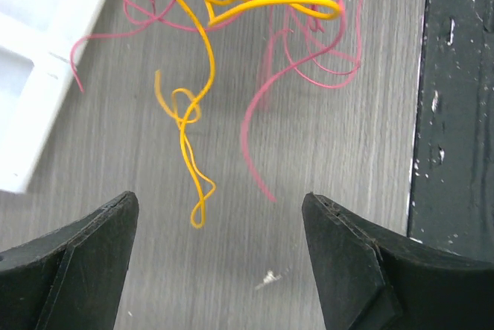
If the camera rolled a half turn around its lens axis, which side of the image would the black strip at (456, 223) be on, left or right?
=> left
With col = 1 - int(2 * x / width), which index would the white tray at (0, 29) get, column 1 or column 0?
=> column 1
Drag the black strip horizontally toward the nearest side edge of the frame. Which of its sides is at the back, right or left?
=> left
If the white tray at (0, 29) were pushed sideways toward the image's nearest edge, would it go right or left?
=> left
